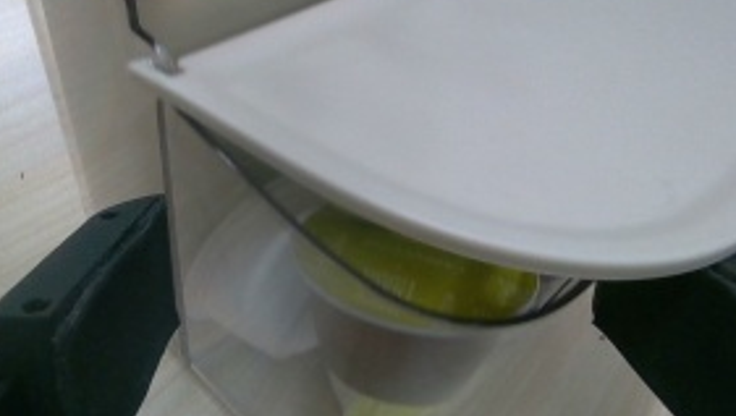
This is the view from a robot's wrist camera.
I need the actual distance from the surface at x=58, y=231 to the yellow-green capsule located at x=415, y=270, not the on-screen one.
15.6 centimeters
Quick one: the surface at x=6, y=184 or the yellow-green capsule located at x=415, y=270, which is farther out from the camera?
the surface at x=6, y=184
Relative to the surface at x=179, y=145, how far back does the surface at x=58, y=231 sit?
10.2 centimeters
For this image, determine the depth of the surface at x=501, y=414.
20.3 centimeters
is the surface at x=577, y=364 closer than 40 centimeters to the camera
yep
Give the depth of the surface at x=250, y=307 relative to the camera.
14.7 centimeters
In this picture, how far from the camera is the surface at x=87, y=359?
6.6 centimeters
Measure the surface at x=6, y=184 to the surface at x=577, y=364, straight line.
23.2 centimeters
